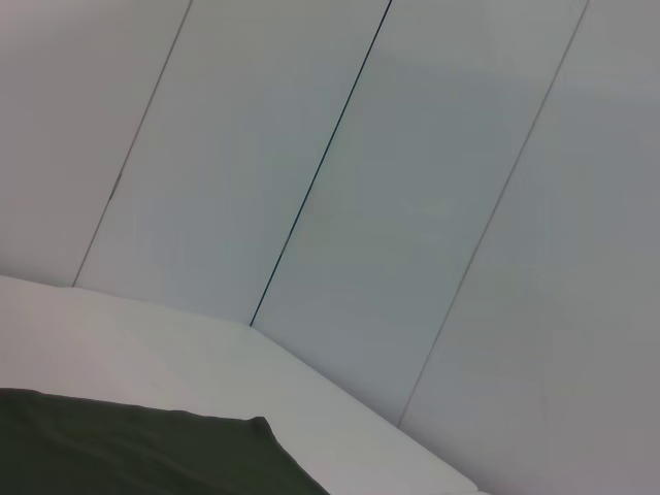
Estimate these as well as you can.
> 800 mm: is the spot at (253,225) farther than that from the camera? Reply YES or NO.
YES
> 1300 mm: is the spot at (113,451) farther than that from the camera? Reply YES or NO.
NO
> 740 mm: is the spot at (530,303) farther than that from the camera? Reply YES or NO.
YES
